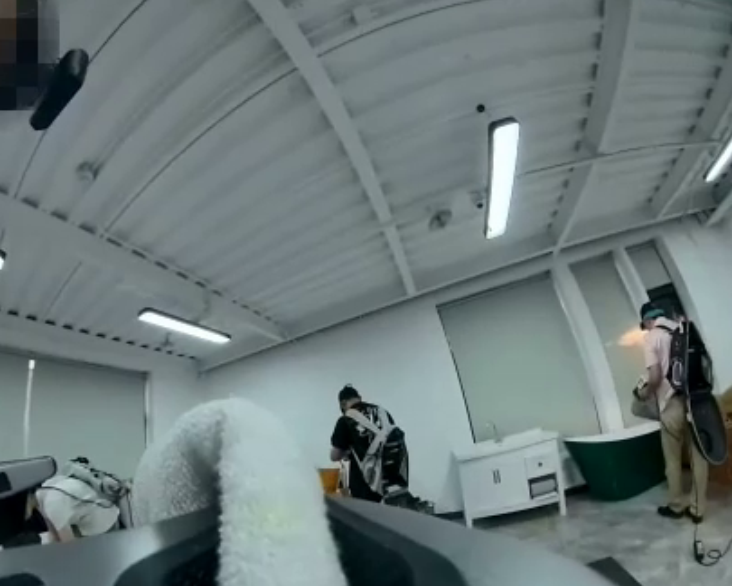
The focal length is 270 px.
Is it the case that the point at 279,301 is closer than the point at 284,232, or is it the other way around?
the point at 284,232

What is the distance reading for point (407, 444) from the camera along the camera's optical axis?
2996 mm

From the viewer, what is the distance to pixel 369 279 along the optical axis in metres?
3.415

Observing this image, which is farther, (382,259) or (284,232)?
(382,259)

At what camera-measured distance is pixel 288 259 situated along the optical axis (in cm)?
266.7

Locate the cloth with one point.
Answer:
(252, 572)

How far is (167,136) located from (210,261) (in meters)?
1.257

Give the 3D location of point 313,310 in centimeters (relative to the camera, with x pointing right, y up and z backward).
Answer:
(-71.0, -22.6, -374.1)

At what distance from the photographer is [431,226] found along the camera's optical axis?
2.216 meters

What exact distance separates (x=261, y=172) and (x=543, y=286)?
3422 millimetres

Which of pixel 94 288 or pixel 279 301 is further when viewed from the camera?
pixel 279 301

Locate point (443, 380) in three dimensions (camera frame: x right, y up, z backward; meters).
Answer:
(0.967, -1.015, -3.241)

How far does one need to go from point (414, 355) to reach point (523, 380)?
1.332m

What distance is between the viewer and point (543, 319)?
327.1 centimetres

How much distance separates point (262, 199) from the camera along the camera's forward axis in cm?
197.2

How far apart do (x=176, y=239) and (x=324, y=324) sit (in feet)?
7.383

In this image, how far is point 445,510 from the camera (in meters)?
2.572

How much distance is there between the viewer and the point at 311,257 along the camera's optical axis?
2752mm
